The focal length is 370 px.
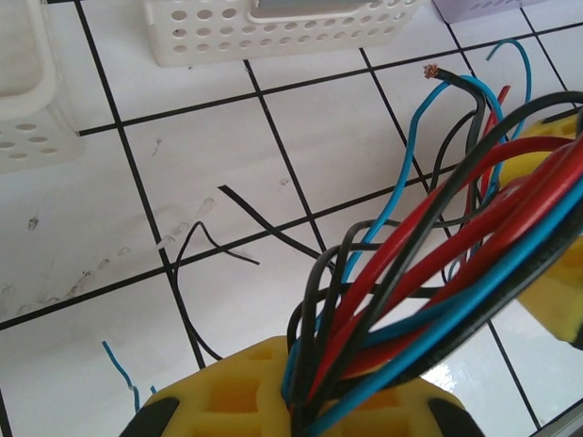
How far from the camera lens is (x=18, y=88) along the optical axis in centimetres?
23.0

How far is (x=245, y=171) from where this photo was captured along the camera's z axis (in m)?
0.257

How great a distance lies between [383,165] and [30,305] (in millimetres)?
247

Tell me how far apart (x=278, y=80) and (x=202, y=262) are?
14.7cm

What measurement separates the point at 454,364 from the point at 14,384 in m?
0.268

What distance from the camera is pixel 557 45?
1.228 feet

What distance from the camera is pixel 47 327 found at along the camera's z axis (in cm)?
20.4

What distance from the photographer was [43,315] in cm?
20.5

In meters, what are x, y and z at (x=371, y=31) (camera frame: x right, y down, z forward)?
(0.062, -0.145, 0.289)

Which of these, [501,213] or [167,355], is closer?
[501,213]

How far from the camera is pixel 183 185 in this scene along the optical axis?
24.3 centimetres

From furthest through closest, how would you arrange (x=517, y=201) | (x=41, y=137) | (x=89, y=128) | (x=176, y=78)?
(x=176, y=78) > (x=89, y=128) > (x=41, y=137) > (x=517, y=201)

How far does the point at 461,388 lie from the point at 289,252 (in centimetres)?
15.2

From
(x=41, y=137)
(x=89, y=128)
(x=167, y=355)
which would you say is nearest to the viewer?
(x=41, y=137)

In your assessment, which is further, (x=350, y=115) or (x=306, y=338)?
(x=350, y=115)

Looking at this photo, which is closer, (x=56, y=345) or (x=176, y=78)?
(x=56, y=345)

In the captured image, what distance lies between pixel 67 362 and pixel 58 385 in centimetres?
1.2

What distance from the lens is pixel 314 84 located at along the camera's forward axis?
28.9 cm

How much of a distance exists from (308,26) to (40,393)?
0.275m

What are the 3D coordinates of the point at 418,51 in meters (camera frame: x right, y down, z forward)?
(0.111, -0.146, 0.325)

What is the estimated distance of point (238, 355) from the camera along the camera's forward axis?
81 mm

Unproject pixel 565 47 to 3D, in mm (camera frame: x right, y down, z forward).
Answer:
(278, -174, 376)

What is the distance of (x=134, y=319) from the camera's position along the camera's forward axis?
216 millimetres
